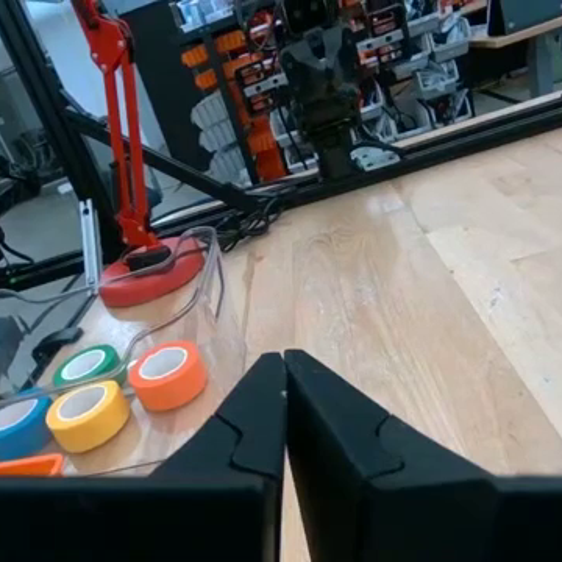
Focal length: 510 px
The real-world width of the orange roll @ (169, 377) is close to 57 mm.
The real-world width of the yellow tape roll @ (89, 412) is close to 59 mm.
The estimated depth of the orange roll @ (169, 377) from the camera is 397 mm.
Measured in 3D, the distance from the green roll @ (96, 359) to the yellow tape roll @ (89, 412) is 87 mm.
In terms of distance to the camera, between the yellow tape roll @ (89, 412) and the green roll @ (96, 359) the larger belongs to the green roll.
